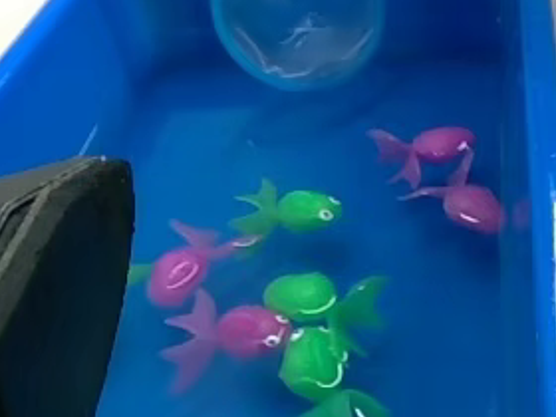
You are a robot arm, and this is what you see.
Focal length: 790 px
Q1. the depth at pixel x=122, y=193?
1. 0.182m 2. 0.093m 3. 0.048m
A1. 2. 0.093m

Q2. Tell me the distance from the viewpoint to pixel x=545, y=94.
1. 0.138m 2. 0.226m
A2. 2. 0.226m

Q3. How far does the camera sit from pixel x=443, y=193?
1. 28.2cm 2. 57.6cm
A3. 1. 28.2cm

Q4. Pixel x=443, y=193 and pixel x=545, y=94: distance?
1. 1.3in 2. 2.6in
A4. 2. 2.6in

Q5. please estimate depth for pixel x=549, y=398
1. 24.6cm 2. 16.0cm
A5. 2. 16.0cm

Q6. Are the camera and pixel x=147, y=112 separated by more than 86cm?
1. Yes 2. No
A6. 2. No

